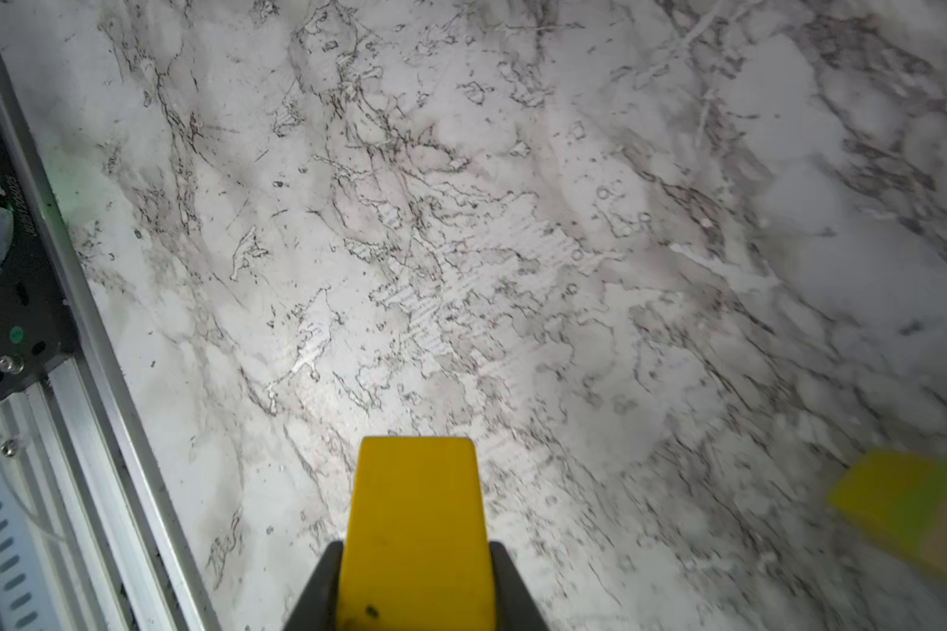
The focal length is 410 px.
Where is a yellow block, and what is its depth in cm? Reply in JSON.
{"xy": [417, 594], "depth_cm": 7.9}
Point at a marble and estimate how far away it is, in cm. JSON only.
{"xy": [614, 232], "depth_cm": 19.7}
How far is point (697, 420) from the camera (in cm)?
18.4
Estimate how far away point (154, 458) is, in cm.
24.1
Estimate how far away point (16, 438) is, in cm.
25.3
